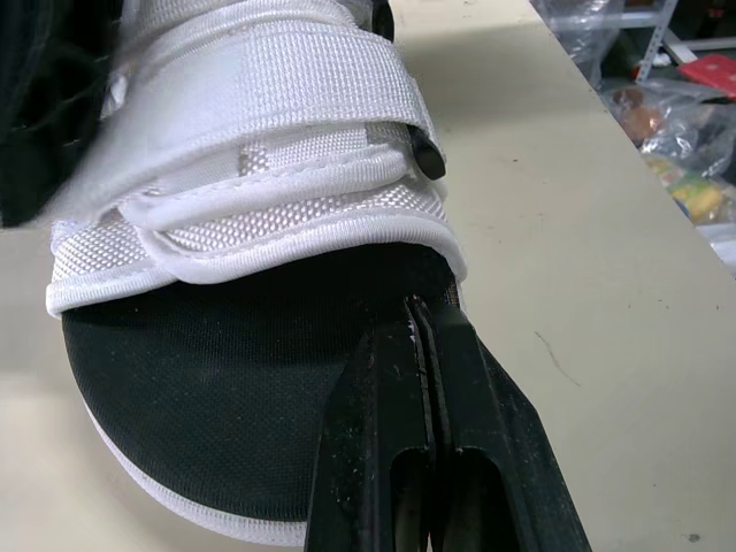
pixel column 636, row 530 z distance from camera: 93 millimetres
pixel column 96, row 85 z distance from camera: 90 millimetres
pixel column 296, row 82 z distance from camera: 84 millimetres
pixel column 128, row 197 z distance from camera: 88 millimetres
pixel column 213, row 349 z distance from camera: 95 millimetres
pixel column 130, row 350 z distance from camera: 97 millimetres
